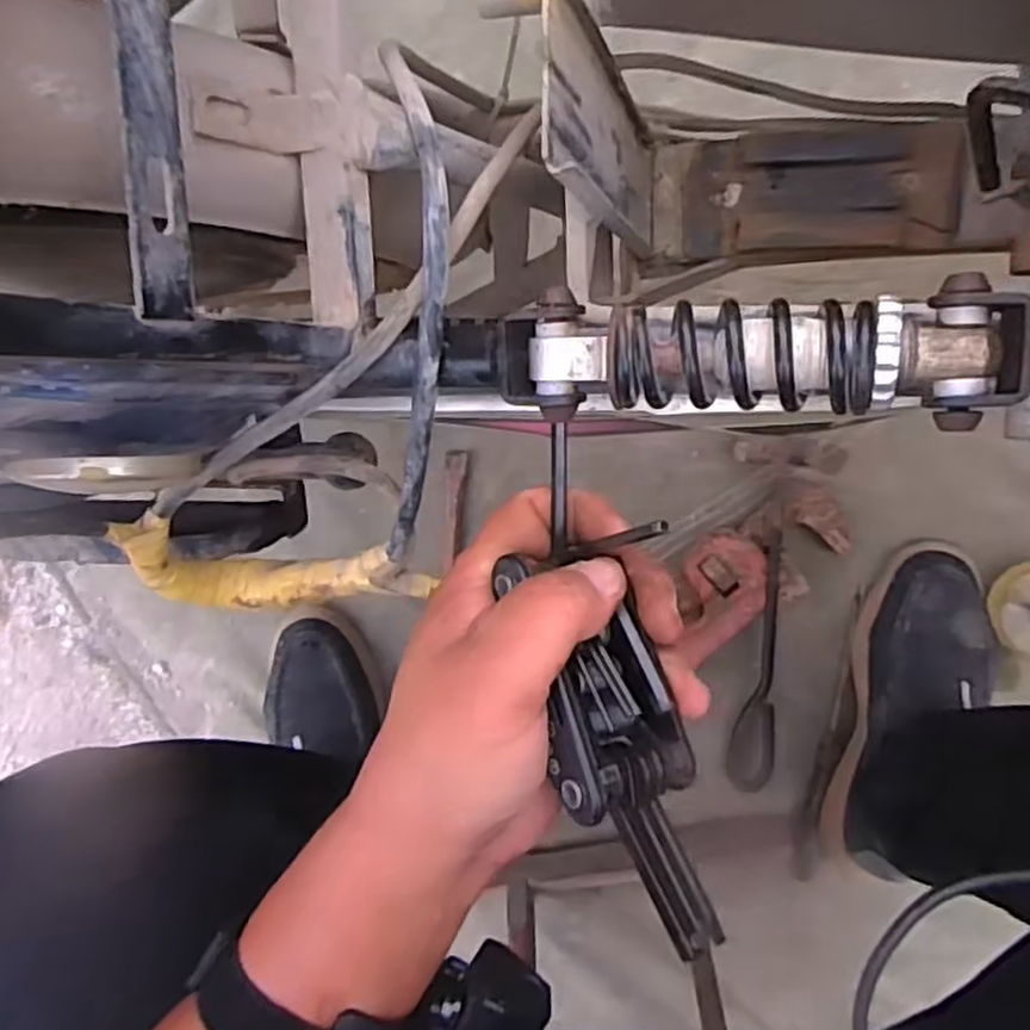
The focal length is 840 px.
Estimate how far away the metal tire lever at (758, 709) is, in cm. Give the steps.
Edges: (775, 529), (746, 793)
Actual size ≈ 21.8 cm
Size in the image = √((775 − 746)² + (793 − 529)²) = 266 px
Depth = focal length × actual size / size in the image = 840 × 21.8 / 266 = 68.8 cm
